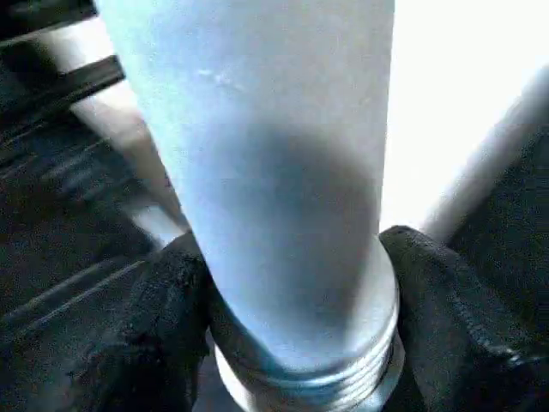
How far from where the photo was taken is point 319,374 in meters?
0.078

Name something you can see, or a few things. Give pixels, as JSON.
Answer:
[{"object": "long round tapered white leg", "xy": [274, 171]}]

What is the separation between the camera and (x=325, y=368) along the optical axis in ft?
0.253
